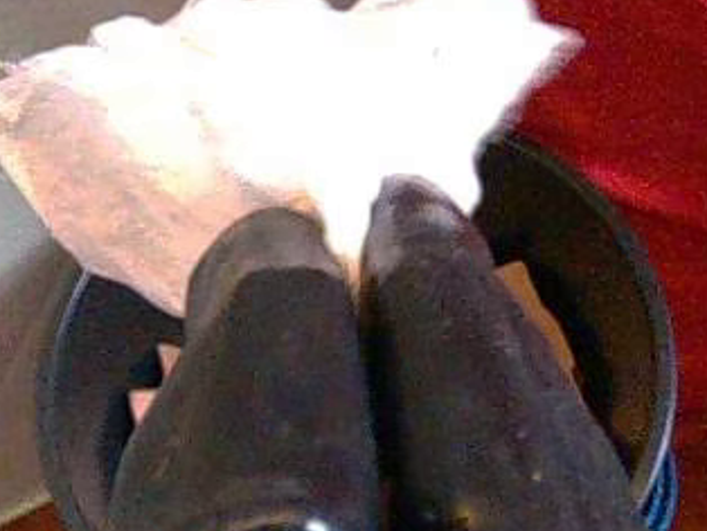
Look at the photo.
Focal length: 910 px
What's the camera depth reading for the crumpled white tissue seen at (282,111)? 10.1 cm
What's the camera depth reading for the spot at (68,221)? 11.0 cm
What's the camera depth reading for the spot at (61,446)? 40.3 cm
